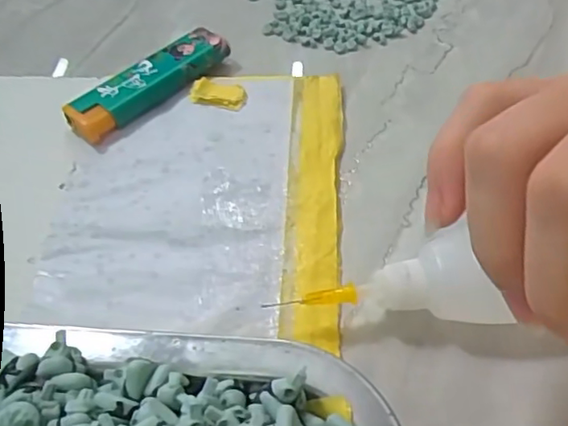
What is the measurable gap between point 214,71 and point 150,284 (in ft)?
0.37

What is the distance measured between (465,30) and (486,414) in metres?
0.19

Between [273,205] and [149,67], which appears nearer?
[273,205]

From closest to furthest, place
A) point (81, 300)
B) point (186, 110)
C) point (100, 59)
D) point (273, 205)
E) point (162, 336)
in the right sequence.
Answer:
1. point (162, 336)
2. point (81, 300)
3. point (273, 205)
4. point (186, 110)
5. point (100, 59)

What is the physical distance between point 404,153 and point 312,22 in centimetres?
9.3

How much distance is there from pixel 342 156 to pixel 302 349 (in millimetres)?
96

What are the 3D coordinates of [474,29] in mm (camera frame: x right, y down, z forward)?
(94, -91, 298)

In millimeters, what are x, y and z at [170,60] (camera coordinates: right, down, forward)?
(-51, -68, 270)

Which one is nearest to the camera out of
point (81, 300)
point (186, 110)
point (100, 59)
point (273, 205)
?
point (81, 300)

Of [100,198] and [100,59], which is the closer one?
[100,198]

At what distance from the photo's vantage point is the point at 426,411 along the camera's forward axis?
0.19 meters

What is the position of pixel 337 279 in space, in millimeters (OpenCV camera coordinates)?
(19, 24, 213)

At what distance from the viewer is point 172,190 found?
23.6cm

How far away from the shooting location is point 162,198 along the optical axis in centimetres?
23.4

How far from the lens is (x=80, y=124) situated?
25.1cm

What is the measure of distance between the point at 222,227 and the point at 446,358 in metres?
0.09

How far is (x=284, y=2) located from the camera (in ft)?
1.02

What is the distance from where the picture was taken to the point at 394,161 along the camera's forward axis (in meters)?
0.25

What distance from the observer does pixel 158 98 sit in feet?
0.86

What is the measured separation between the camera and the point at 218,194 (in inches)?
9.24

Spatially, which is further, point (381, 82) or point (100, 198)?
point (381, 82)

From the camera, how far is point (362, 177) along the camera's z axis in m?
0.24

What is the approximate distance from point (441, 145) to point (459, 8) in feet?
0.61
